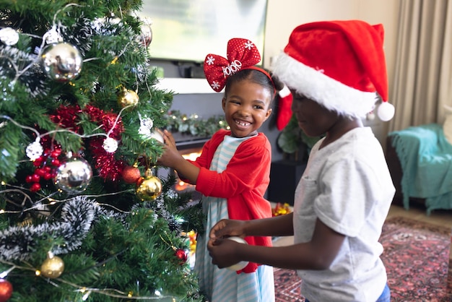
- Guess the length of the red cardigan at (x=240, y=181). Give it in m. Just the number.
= 0.39
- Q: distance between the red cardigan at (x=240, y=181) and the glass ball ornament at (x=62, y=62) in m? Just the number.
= 0.63
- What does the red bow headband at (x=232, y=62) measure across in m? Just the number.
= 0.17
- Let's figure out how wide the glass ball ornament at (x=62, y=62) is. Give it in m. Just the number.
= 0.08
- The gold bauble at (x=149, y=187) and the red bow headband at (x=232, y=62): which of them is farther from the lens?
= red bow headband
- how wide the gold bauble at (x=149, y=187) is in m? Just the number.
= 0.06
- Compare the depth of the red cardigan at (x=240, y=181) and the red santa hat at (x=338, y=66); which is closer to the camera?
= red santa hat
